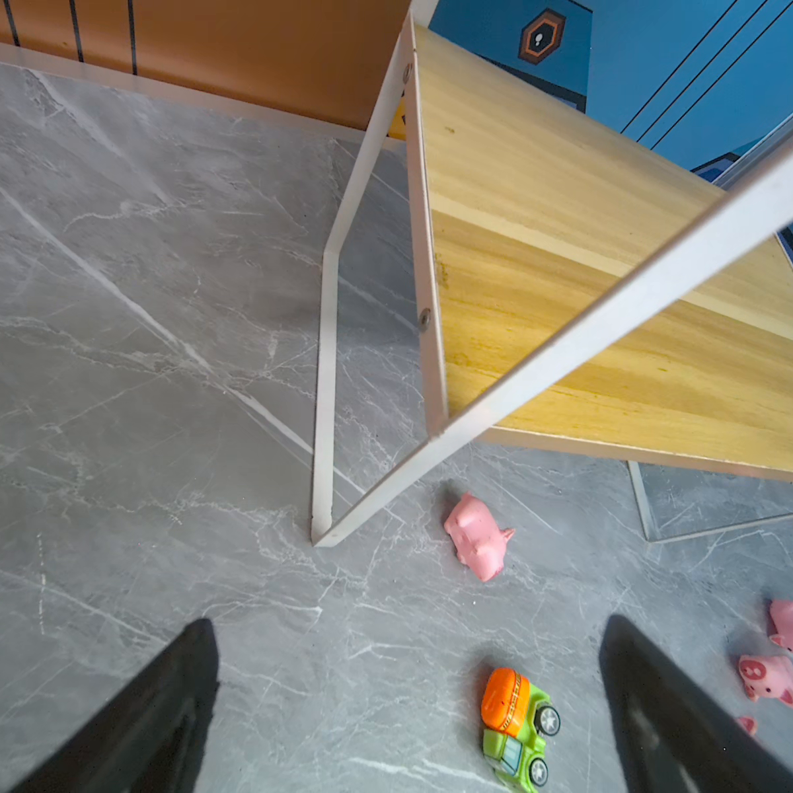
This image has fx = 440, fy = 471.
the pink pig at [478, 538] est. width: 41 millimeters
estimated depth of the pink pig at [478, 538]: 271 millimeters
